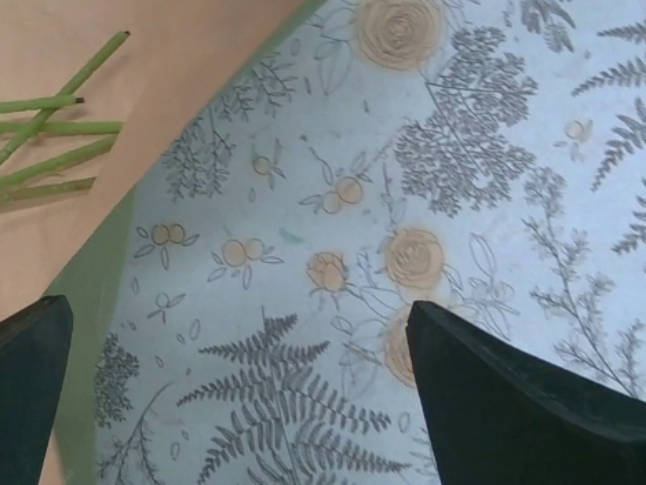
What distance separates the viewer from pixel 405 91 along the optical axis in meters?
0.276

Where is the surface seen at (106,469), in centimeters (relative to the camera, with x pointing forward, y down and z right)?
(27.7, 11.0, -10.5)

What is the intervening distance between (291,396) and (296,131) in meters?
0.124

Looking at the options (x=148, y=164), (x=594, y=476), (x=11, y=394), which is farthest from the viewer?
(x=148, y=164)

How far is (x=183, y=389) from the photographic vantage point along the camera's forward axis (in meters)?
0.277

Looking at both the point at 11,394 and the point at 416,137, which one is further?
the point at 416,137

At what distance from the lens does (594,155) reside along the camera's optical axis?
10.88 inches

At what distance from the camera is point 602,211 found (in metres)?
0.277

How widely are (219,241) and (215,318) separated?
37 millimetres

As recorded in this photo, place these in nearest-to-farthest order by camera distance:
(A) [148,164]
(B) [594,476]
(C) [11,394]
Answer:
1. (B) [594,476]
2. (C) [11,394]
3. (A) [148,164]

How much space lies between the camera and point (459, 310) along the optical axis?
0.278 m

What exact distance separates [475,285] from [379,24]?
12.7 cm

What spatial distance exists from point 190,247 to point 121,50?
0.333 feet

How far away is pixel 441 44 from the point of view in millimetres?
276

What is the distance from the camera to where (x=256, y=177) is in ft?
0.909

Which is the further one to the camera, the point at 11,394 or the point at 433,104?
the point at 433,104

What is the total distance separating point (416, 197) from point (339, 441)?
0.388ft

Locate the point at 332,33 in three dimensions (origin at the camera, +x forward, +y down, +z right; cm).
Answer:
(27.6, -9.7, 0.4)

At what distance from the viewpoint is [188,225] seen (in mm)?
277

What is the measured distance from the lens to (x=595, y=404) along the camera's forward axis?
0.090 meters

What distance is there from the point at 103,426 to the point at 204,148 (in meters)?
0.143

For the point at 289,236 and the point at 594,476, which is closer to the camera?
the point at 594,476

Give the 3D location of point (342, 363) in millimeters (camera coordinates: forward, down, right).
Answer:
(278, 56, 8)
